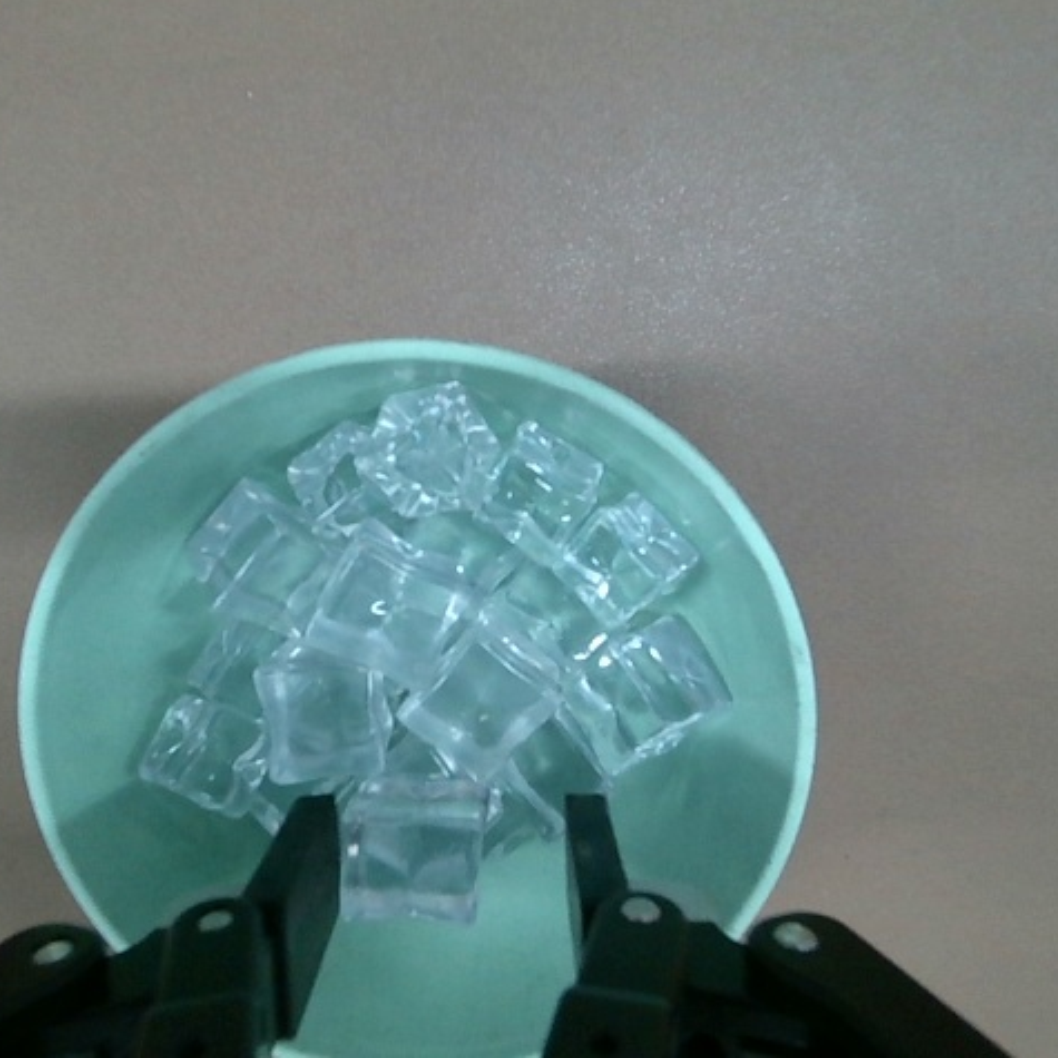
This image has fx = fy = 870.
need width of the ice at <408, 829>
Use centimetres.

Something like 2.4 cm.

What's the depth of the green bowl in this frame (centimetres)?

15.3 cm, roughly.

